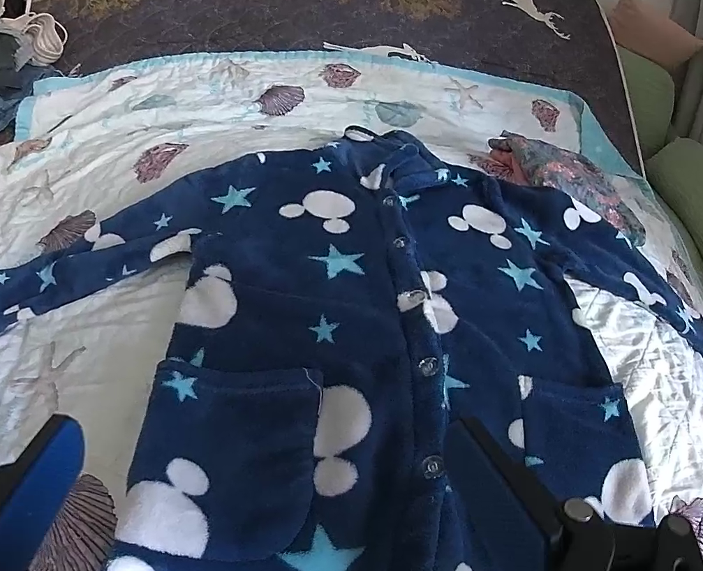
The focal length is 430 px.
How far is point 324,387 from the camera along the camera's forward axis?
29.4cm

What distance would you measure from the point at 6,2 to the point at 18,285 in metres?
1.233

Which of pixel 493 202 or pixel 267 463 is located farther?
pixel 493 202

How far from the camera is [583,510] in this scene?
0.231 ft

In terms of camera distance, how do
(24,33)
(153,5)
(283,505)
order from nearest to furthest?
(283,505) < (24,33) < (153,5)

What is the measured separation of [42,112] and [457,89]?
3.304 ft

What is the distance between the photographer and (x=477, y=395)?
0.316 metres

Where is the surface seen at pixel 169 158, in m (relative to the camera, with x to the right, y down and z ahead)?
(-0.279, -0.205, 0.614)

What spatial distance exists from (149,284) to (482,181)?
431 millimetres

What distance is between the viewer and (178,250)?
416 mm

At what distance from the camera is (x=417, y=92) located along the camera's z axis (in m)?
0.939

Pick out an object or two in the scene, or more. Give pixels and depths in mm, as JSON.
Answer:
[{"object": "small navy fleece robe", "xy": [350, 361], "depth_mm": 315}, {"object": "white shell-print quilt", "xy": [15, 249], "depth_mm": 482}, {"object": "folded floral garment", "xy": [573, 179], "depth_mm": 574}]

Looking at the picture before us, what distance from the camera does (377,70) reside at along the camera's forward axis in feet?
3.094

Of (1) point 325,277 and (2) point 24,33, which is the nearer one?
(1) point 325,277

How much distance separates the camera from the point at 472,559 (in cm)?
21.1

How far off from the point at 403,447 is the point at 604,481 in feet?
0.561

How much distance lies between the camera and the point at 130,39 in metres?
0.928

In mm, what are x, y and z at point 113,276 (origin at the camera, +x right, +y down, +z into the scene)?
(-252, -11, 409)
